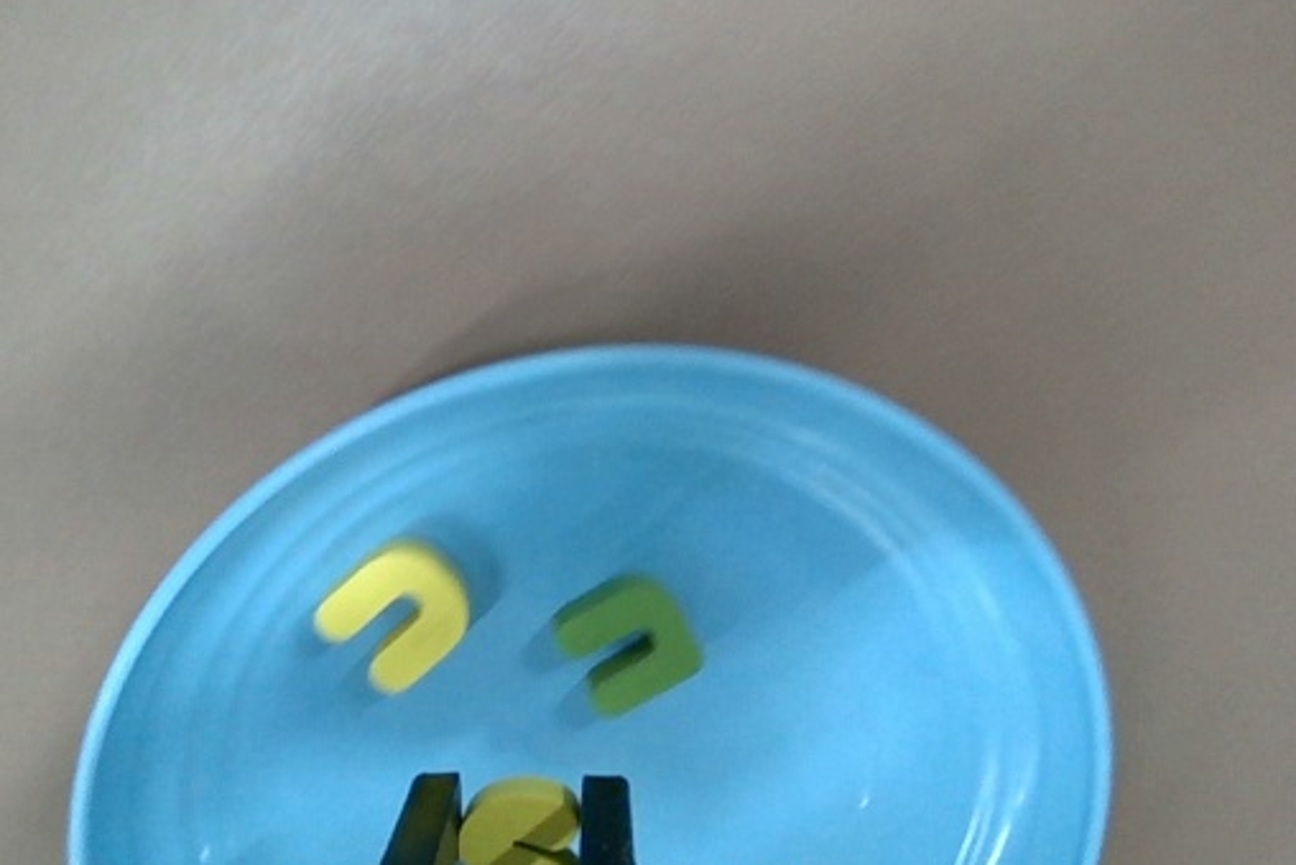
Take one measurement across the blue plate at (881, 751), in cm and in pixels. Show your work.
Actual size ~ 18.0 cm
Opposite edges: (136, 622), (1104, 704)
Apparent size = sqrt((1104 - 136)**2 + (704 - 622)**2) = 971 px
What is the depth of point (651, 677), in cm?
19.0
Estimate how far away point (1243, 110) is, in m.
0.191
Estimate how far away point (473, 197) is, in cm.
17.6
